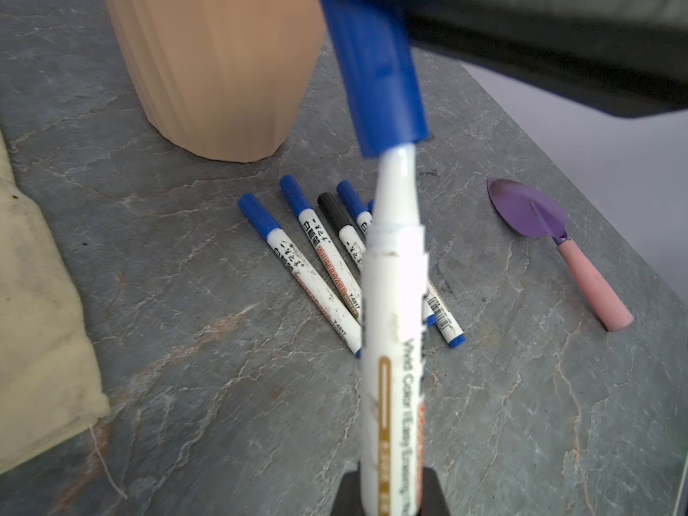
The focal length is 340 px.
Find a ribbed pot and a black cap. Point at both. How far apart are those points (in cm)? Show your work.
Ribbed pot: at (215, 67), depth ≈ 19.4 cm
Black cap: at (333, 210), depth ≈ 27.2 cm
Difference in the image plane ≈ 8.0 cm
Depth difference = 27.2 − 19.4 = 7.8 cm
Straight-line distance = √(difference in the image plane² + depth difference²) = √(8.0² + 7.8²) = 11.2 cm
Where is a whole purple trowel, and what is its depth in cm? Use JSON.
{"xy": [536, 215], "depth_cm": 37.1}
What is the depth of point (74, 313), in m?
0.168
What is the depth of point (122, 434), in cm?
16.2
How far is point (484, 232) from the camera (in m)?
0.358
